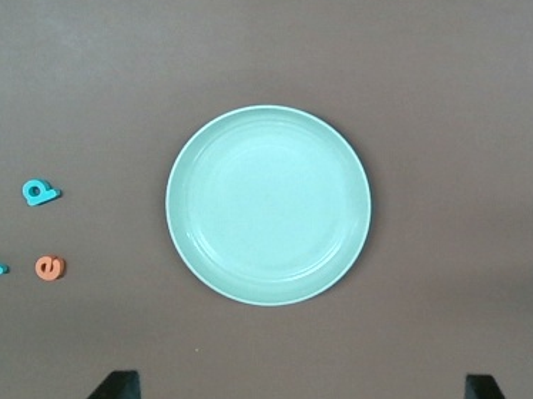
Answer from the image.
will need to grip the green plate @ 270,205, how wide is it 19.7 cm
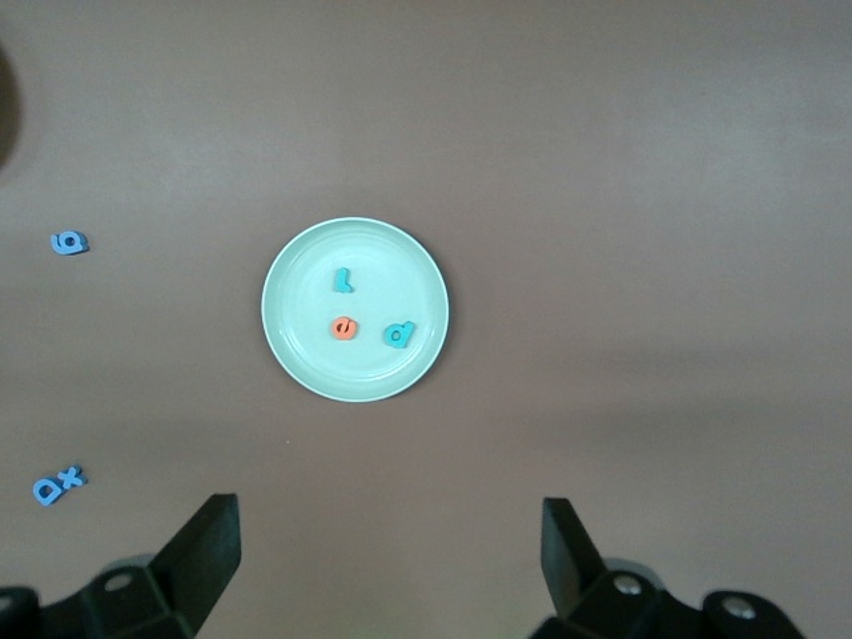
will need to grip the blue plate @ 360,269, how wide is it 19.9 cm
